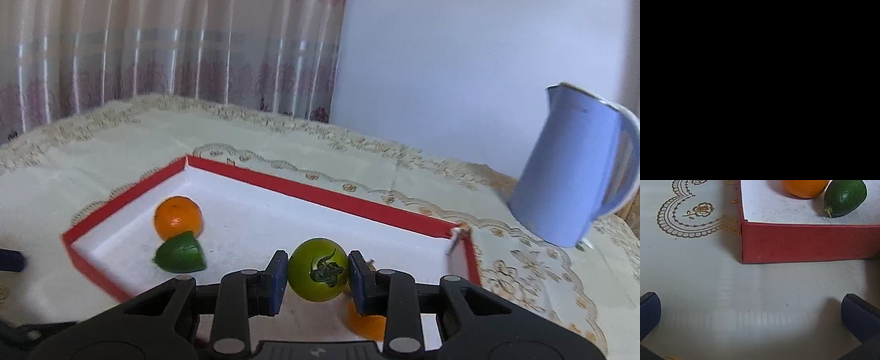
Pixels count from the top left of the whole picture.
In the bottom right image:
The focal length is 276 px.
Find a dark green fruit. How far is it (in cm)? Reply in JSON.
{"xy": [844, 195], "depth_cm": 20.2}
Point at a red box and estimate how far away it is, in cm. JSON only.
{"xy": [869, 242], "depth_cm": 16.6}
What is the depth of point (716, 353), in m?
0.127
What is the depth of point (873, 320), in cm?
10.0
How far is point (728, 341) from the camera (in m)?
0.133
